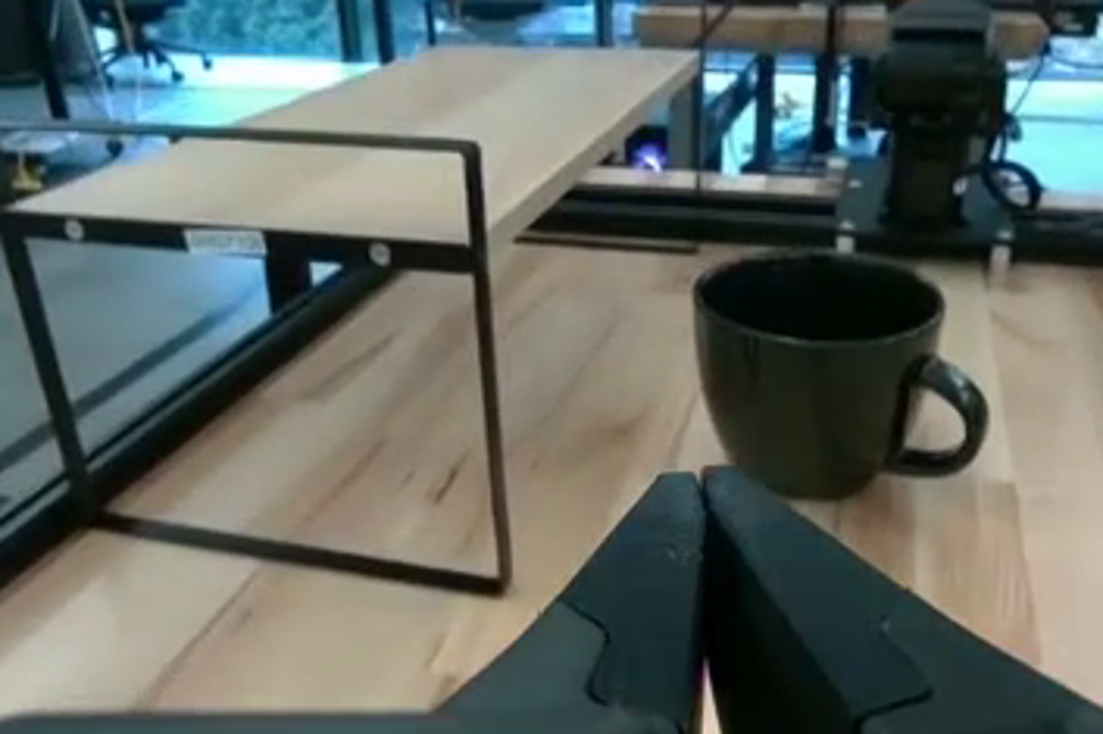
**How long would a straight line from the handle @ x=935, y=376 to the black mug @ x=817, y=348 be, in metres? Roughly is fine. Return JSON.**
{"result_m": 0.06}

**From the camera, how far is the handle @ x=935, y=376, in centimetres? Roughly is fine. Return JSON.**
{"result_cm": 43}

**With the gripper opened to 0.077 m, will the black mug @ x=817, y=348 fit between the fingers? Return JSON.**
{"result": false}

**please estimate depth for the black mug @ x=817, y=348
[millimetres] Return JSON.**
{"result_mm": 404}

